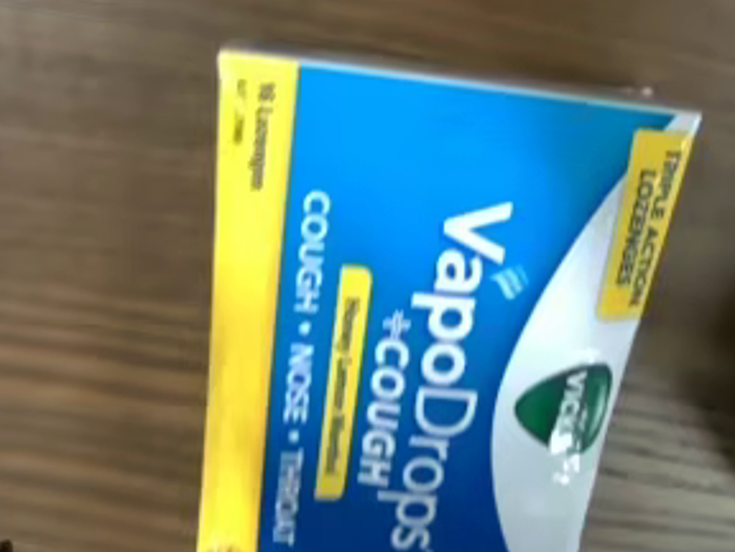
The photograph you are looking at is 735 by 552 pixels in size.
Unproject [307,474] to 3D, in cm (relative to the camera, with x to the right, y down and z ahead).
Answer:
(-1.1, 3.7, 15.7)

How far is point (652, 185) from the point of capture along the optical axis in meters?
0.140

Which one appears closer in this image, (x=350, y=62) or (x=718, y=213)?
(x=350, y=62)

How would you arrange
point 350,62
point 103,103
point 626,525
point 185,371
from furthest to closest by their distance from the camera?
point 626,525
point 185,371
point 103,103
point 350,62

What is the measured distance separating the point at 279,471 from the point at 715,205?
10.6 centimetres

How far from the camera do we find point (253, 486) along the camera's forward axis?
15.8 cm

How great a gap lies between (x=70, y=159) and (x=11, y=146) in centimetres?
1.1

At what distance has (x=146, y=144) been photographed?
0.531 feet

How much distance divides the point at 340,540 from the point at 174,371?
51 mm

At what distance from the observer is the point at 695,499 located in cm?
20.3

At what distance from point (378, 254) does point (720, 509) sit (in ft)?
0.414

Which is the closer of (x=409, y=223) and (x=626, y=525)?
(x=409, y=223)

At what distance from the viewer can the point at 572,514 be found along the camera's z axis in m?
0.163

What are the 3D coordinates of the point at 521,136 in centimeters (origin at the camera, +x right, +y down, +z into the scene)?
(2.6, -2.3, 13.6)

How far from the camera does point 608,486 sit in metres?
0.199

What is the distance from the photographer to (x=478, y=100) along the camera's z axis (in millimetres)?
134

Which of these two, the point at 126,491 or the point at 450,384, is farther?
the point at 126,491

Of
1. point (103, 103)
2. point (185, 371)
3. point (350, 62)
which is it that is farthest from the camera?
point (185, 371)

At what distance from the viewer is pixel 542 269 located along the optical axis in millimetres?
143

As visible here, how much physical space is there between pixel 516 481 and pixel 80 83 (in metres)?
0.111

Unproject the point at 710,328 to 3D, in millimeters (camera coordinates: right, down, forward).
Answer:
(79, 12, 184)

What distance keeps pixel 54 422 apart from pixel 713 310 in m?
0.148

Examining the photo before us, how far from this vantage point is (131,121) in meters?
0.160
